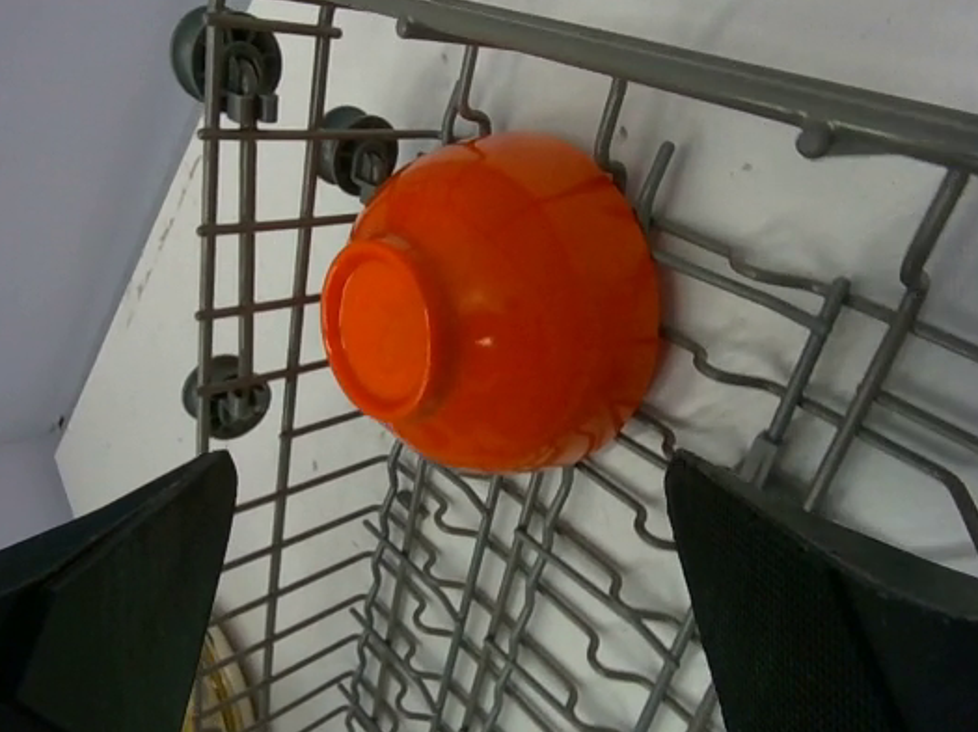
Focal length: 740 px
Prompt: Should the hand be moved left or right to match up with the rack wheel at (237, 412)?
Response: Hmm, left.

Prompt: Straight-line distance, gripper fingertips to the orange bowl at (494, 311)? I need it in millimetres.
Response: The gap is 48 millimetres.

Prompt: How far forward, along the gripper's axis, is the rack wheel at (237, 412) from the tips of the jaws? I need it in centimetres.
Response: 7.2 centimetres.

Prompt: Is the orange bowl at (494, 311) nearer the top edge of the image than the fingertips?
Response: Yes.

